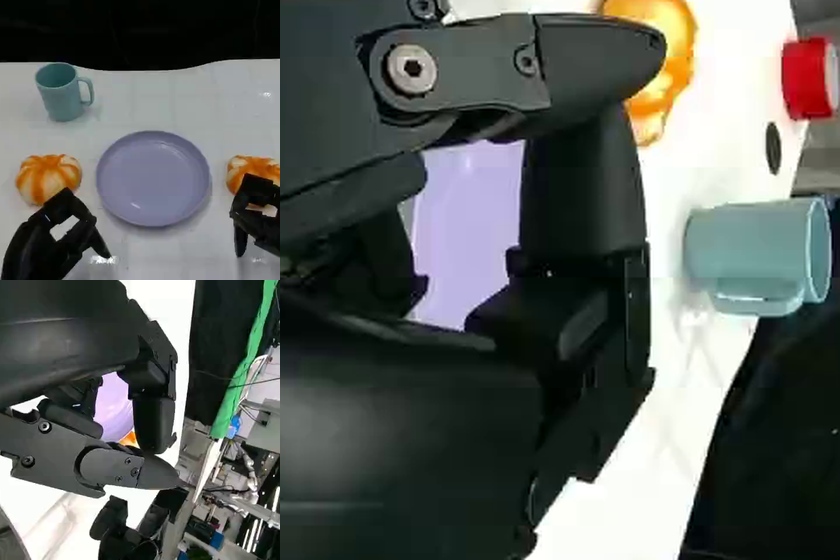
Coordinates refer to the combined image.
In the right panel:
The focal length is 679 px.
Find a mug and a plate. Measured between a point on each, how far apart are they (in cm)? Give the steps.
Mug: pixel (756, 253), depth ≈ 48.1 cm
Plate: pixel (465, 214), depth ≈ 30.7 cm
Offset in the image plane ≈ 18.7 cm
Depth offset = 48.1 - 30.7 = 17.4 cm
Total distance = sqrt(offset in the image plane^2 + depth offset^2) = sqrt(18.7^2 + 17.4^2) = 25.5 cm
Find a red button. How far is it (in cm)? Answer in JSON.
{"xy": [807, 74], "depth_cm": 76.0}
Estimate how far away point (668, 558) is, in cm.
48.1
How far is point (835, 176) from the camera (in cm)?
228.3
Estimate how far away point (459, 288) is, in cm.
30.2
